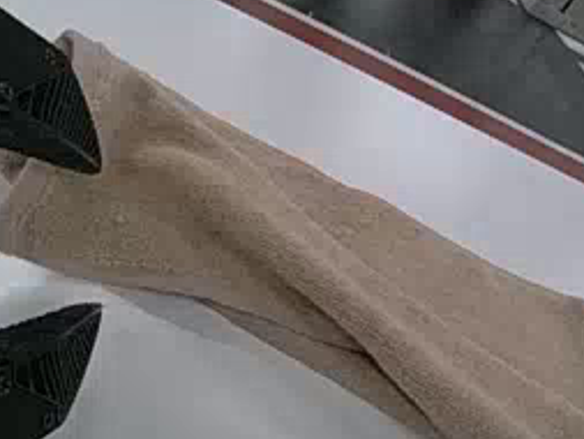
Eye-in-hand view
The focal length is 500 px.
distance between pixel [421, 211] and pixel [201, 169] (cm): 19.0
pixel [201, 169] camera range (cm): 26.3
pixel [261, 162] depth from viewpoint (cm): 32.8
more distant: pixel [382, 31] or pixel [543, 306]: pixel [382, 31]
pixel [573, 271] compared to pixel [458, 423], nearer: pixel [458, 423]
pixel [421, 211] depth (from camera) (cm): 38.4
